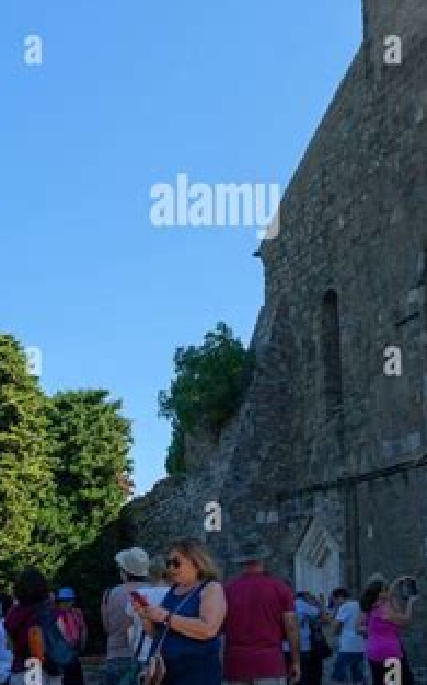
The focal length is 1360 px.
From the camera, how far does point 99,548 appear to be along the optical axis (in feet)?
104

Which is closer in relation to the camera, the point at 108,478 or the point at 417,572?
the point at 417,572

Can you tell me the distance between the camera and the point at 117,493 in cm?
3617

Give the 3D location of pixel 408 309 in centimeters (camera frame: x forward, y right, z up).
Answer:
(1871, 268, 46)

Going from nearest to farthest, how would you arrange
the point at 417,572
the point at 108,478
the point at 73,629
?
1. the point at 73,629
2. the point at 417,572
3. the point at 108,478

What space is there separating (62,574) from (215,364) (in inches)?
307

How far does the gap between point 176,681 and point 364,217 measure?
14.2 metres

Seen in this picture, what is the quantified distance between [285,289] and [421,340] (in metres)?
6.64

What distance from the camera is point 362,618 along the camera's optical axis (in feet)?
47.8

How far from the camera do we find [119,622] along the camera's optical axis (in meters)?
9.36

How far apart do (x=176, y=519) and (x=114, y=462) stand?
954 cm

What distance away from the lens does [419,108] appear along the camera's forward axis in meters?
18.9

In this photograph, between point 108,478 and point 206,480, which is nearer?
point 206,480

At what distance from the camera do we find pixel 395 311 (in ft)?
63.3

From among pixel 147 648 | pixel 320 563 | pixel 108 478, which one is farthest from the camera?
pixel 108 478

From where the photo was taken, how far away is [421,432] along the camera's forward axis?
18.2 m

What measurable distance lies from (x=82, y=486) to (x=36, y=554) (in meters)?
3.84

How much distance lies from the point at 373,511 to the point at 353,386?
2.05 metres

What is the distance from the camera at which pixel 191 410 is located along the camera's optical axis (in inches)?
1028

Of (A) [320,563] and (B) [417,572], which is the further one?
(A) [320,563]

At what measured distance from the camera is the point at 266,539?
23220 millimetres

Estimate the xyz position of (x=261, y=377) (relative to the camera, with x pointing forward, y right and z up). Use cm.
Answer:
(2383, 84, -60)

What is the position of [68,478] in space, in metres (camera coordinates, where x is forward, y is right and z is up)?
(35.59, -3.76, -3.51)
